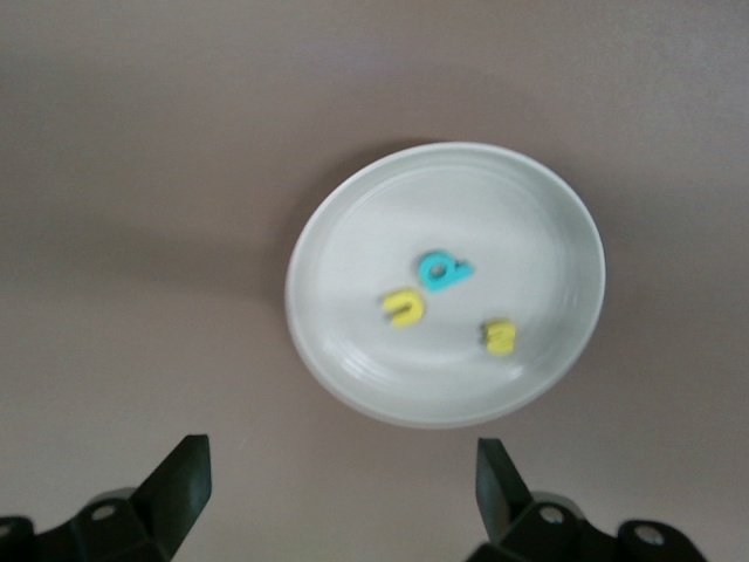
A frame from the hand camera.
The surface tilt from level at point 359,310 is 5°.
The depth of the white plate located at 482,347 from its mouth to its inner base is 0.02 metres.
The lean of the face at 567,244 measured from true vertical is 56°.
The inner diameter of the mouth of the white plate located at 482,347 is 0.19 metres.
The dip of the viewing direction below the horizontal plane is 65°.
